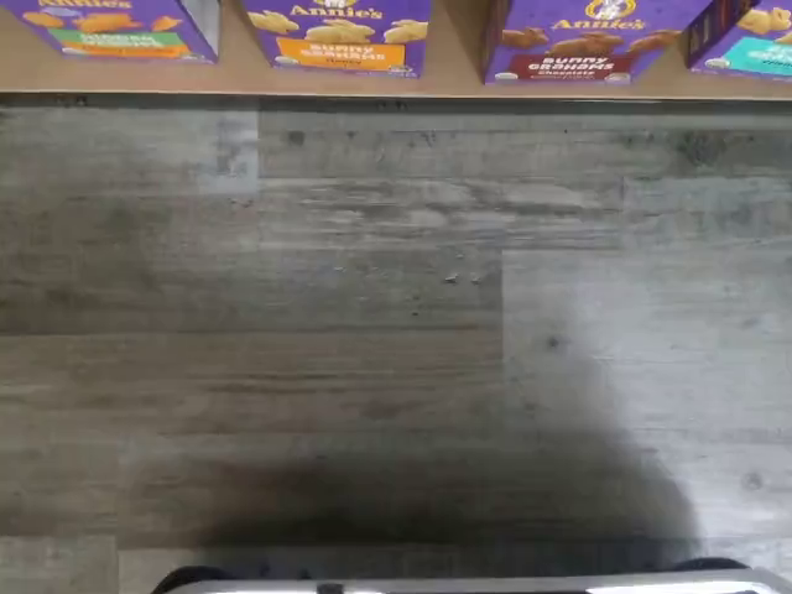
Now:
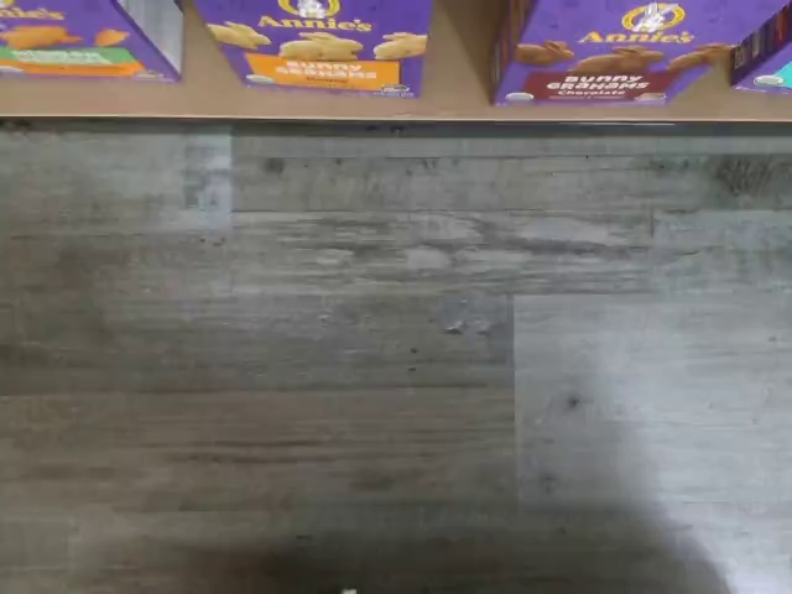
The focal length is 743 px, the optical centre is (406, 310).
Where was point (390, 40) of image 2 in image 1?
[397, 26]
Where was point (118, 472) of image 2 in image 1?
[161, 400]
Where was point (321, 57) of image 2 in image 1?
[339, 41]
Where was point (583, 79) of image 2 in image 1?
[558, 61]
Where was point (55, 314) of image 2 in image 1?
[106, 265]
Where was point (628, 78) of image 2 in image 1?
[595, 60]
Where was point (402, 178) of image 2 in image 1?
[406, 149]
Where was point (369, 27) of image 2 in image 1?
[380, 15]
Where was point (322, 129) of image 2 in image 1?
[337, 106]
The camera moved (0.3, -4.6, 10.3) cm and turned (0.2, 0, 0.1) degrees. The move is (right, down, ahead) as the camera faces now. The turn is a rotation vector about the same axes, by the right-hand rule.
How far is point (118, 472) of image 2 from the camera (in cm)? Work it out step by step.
In image 1: (161, 400)
Lens distortion: small
With the camera's turn undone = (161, 400) rotated by (-0.2, 0, -0.1) degrees = (161, 403)
Parallax in y = 403 - 472 = -69 px
Pixels from centre = 403 - 310 = 93 px
Depth = (focal length × move down - pixels from centre × move ahead) / parallax = (743 × (-4.6) - 93 × 10.3) / (-69) = (-3417.8 - 957.9) / (-69) = -4375.7 / (-69) = 63.4 cm
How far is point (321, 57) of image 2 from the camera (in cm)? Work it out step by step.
In image 1: (339, 41)
Lens distortion: small
With the camera's turn undone = (339, 41) rotated by (-0.2, 0, -0.1) degrees = (339, 44)
Parallax in x = 339 - 321 = 18 px
Pixels from centre = 339 - 406 = -67 px
Depth = (focal length × move right - pixels from centre × move ahead) / parallax = (743 × 0.3 - (-67) × 10.3) / 18 = (222.9 - (-690.1)) / 18 = 913 / 18 = 50.7 cm
